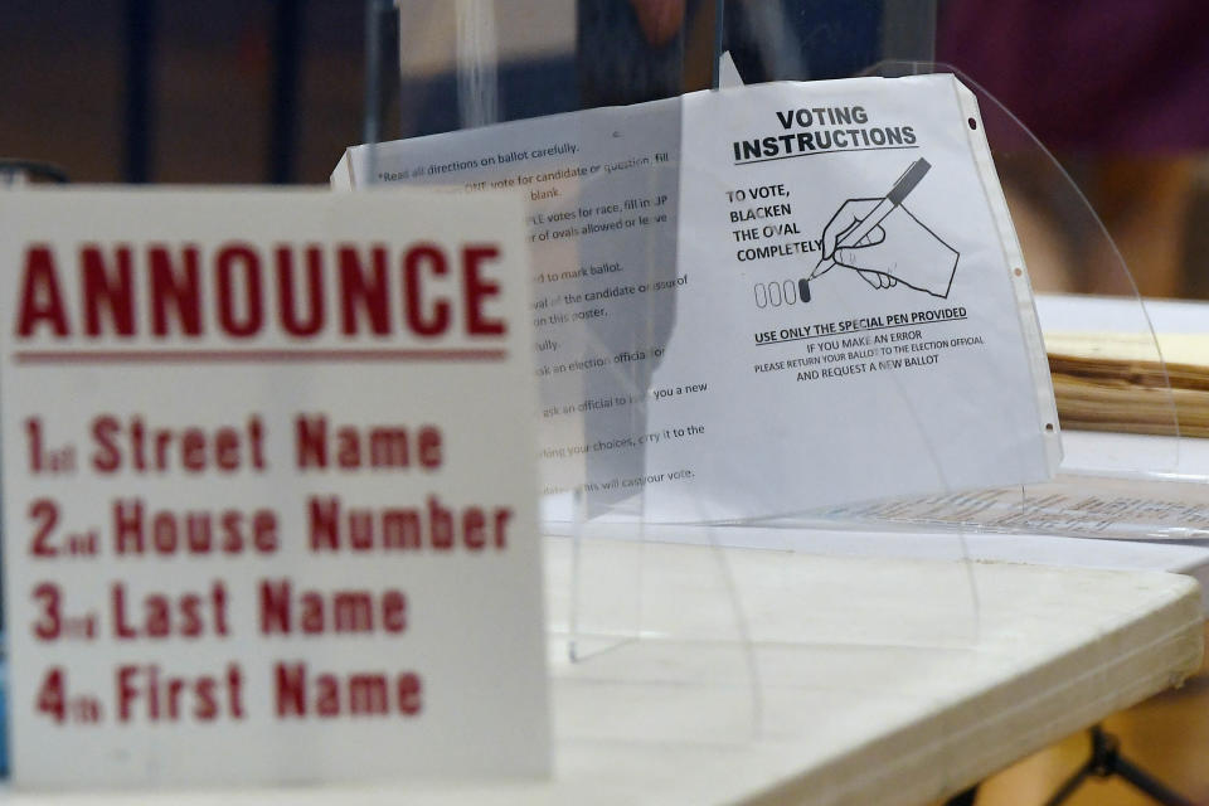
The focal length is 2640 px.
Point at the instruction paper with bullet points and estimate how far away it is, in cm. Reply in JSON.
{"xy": [766, 296], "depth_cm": 143.8}
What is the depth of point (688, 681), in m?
1.176
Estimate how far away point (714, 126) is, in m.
1.444
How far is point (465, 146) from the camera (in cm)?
136.4
